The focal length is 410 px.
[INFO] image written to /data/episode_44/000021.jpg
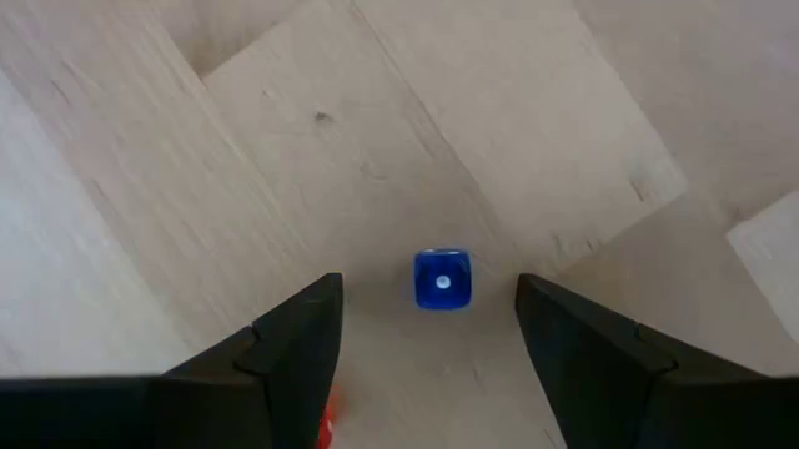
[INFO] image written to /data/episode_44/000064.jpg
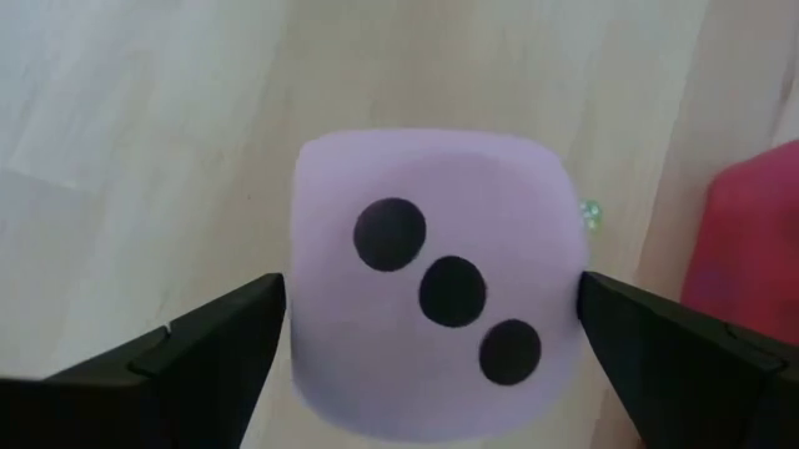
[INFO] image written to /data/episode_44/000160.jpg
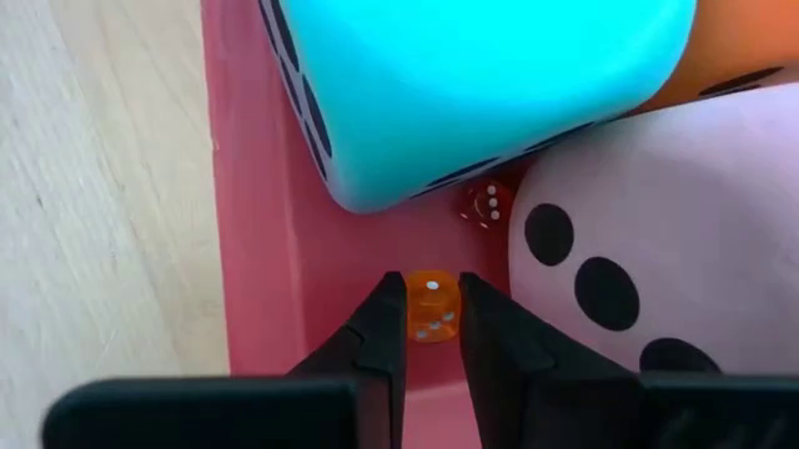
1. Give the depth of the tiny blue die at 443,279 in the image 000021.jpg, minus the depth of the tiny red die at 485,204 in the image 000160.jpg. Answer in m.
-0.045 m
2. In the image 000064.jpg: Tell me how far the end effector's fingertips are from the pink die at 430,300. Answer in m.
0.003 m
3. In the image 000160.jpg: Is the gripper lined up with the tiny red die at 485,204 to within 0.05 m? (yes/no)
Yes
